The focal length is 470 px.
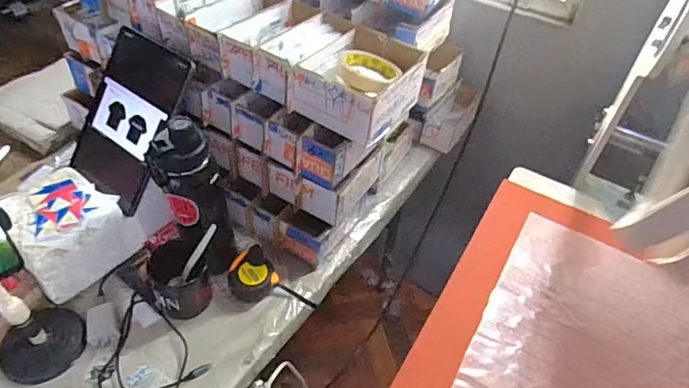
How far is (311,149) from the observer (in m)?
0.665

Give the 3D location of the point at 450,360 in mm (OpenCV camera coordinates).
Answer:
(124, 195, 548)

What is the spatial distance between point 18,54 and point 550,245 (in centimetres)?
142.7

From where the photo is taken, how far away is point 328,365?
1.447m

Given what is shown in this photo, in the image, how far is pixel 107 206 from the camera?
70.6cm

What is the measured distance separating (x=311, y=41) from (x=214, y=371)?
0.494 metres

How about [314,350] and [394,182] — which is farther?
[314,350]

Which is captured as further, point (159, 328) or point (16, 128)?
point (16, 128)

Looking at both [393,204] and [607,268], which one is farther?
[393,204]

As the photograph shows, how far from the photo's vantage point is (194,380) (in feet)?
2.096

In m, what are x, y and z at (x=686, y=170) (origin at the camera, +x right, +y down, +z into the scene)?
(0.334, -0.023, 0.459)

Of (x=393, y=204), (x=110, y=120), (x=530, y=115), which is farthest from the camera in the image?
(x=530, y=115)

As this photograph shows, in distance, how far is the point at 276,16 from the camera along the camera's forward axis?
75.0 centimetres

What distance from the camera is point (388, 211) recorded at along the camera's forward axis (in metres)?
0.903

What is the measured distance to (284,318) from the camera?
714 millimetres

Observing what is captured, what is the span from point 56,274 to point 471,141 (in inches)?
35.37

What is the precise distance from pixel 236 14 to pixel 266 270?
40.7 centimetres

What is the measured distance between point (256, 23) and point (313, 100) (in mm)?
190

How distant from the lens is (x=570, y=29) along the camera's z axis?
920mm

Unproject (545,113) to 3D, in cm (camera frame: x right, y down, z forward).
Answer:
(44.3, -17.6, 103.4)

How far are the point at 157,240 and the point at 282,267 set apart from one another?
0.215 metres

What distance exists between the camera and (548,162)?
42.08 inches

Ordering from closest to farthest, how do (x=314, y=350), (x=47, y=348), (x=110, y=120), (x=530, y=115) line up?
(x=47, y=348), (x=110, y=120), (x=530, y=115), (x=314, y=350)
